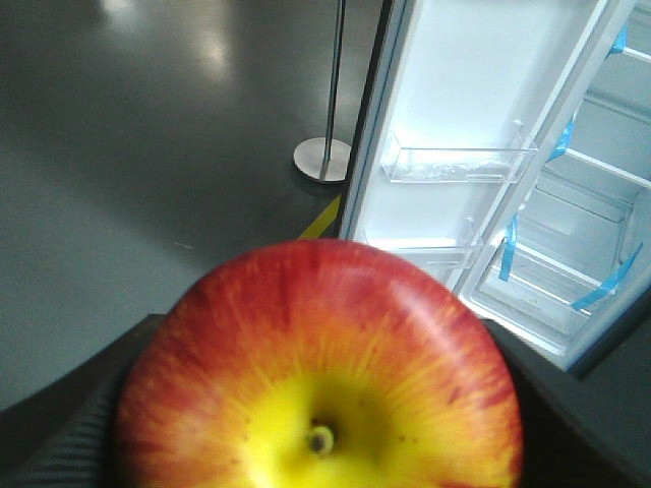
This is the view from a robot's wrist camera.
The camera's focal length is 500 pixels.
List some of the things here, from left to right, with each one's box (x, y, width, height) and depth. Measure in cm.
1. metal stand with round base: [293, 137, 58, 47]; 201.9 cm
2. white open refrigerator: [340, 0, 311, 369]; 96.7 cm

